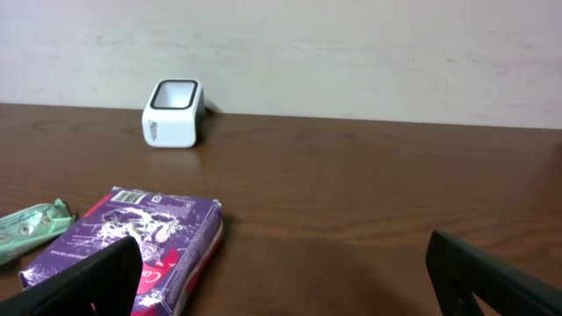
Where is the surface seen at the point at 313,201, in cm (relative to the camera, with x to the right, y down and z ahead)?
(4.6, 5.8, 37.1)

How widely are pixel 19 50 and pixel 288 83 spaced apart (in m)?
0.566

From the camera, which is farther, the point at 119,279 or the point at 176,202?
the point at 176,202

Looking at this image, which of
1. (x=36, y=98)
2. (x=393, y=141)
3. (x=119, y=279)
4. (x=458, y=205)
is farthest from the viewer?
(x=36, y=98)

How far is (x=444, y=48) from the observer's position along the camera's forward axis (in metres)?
0.520

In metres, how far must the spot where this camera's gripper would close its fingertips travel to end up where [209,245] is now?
0.191

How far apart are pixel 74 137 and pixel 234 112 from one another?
0.993 feet

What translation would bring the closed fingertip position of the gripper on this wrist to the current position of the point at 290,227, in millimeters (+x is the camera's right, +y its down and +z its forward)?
(14, 47, 236)

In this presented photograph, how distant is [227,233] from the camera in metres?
0.323

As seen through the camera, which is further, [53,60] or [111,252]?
[53,60]

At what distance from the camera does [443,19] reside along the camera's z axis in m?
0.497

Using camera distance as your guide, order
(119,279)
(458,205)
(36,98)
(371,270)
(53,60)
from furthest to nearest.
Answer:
(36,98), (53,60), (458,205), (371,270), (119,279)

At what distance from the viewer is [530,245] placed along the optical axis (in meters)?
0.309

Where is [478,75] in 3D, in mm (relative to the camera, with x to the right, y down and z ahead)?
(381, -156, 538)

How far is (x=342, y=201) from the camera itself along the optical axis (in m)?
0.371

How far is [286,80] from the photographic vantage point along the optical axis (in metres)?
0.573

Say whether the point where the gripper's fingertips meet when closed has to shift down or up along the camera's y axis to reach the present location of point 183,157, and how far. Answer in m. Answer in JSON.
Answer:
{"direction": "up", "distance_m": 0.034}

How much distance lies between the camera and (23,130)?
1.782 ft

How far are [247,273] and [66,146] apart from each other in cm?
42.1

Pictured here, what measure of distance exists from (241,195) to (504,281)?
1.096 feet

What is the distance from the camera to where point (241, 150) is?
48.4 centimetres

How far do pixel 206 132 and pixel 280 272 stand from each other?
1.108 feet

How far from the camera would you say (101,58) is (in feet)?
1.915

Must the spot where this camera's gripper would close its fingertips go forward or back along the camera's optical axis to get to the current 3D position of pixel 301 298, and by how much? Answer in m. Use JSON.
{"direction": "forward", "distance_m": 0.160}

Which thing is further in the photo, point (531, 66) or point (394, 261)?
point (531, 66)

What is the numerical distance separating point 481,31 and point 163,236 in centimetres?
60.2

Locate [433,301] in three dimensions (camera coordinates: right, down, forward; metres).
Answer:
(0.139, 0.130, 0.253)
